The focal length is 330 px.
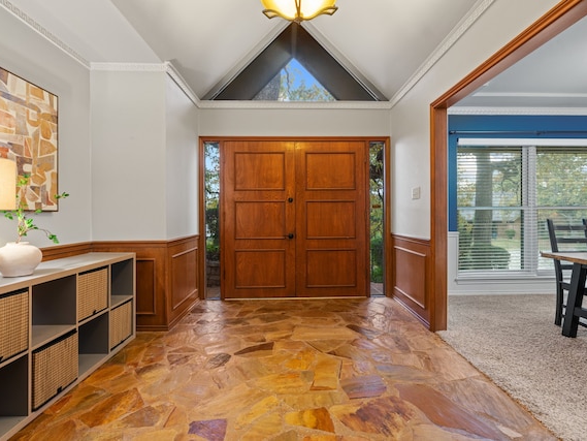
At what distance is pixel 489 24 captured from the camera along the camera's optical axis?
231cm

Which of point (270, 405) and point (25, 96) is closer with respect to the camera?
point (270, 405)

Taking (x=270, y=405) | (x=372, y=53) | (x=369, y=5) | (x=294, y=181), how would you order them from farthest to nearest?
(x=294, y=181), (x=372, y=53), (x=369, y=5), (x=270, y=405)

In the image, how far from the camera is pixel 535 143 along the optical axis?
15.0ft

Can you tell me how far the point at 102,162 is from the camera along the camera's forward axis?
10.5 ft

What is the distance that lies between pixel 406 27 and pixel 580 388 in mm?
3172

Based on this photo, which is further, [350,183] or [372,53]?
[350,183]

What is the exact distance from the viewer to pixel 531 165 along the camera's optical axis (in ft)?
15.0

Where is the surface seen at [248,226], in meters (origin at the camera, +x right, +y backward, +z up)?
(-0.62, -4.50, -0.08)

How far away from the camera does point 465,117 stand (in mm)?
4574

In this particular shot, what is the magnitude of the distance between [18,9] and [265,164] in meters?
2.73

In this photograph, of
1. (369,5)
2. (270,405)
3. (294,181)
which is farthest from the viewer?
(294,181)

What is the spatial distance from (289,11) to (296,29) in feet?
7.15

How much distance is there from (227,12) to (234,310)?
3.23 meters

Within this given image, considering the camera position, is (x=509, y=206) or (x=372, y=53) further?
(x=509, y=206)

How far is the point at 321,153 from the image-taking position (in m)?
4.48

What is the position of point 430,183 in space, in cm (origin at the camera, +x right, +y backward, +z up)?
(136, -318, 37)

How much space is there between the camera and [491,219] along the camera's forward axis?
183 inches

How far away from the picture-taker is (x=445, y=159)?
312 cm

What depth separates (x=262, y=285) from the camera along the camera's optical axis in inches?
177

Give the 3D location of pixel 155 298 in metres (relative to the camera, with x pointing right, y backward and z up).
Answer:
(-1.36, -3.24, -0.77)

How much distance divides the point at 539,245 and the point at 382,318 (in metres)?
2.87

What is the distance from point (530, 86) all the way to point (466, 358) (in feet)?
11.6
